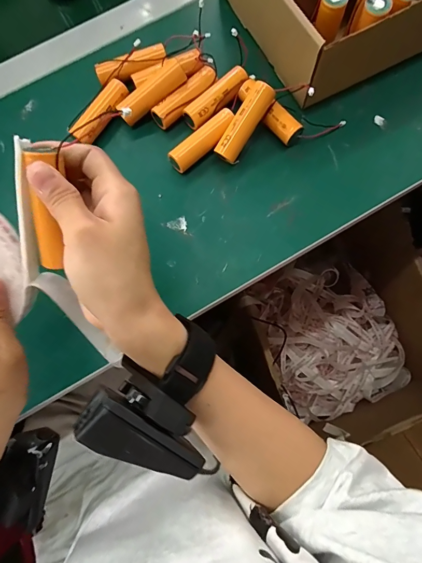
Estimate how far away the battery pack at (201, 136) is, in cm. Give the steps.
Edges: (172, 165), (234, 114)
Physical size ~ 7.6 cm
Apparent size = sqrt((234 - 172)**2 + (165 - 114)**2) = 80 px
Focal length ~ 350 px
Distance from the camera = focal length * physical size / apparent size = 350 * 7.6 / 80 = 33.2 cm
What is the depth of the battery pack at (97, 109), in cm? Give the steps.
Edges: (124, 84), (77, 140)
Physical size ~ 7.2 cm
Apparent size = sqrt((124 - 77)**2 + (140 - 84)**2) = 73 px
Distance from the camera = focal length * physical size / apparent size = 350 * 7.2 / 73 = 34.5 cm
